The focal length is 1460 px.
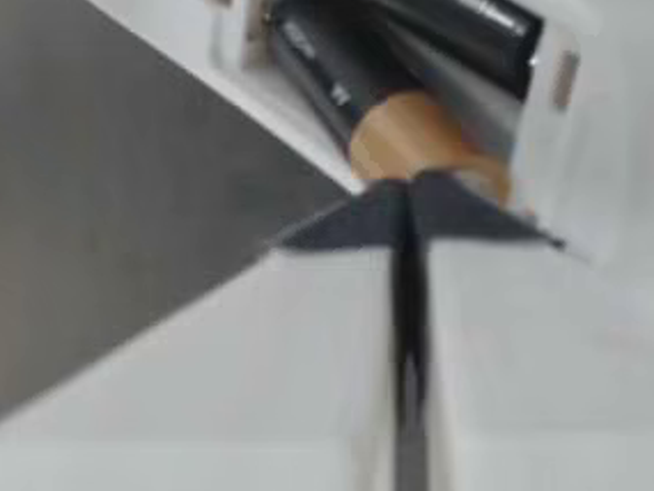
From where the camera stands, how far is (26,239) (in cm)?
31.9

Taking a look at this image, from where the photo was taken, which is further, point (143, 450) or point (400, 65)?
point (400, 65)

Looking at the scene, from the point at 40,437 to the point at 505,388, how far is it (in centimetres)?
2.3

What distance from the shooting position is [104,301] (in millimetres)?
299

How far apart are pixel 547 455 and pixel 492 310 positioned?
1.9cm

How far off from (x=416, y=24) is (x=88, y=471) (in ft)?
0.377

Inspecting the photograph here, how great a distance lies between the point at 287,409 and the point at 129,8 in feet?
0.505

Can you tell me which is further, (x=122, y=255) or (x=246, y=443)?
(x=122, y=255)

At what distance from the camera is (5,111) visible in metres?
0.313

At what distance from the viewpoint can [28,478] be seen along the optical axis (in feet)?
0.221

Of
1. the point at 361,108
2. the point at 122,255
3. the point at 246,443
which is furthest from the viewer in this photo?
the point at 122,255

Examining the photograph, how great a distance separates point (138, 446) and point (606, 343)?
27 mm

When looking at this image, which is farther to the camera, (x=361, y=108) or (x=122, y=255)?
(x=122, y=255)

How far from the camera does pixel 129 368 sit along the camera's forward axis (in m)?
0.080

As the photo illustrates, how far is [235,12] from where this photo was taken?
20.0 centimetres

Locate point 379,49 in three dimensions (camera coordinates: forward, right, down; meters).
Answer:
(0.184, 0.007, -0.025)

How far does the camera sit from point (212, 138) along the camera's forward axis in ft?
0.834

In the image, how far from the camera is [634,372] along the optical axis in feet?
0.246

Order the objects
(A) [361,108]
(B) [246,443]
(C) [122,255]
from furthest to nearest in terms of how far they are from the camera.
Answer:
(C) [122,255] > (A) [361,108] > (B) [246,443]

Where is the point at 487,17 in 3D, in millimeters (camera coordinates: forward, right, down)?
(163, 18, -26)

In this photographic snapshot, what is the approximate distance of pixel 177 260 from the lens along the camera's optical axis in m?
0.273

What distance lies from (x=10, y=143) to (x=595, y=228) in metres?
0.189

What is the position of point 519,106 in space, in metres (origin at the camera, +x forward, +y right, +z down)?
(0.166, 0.022, -0.016)
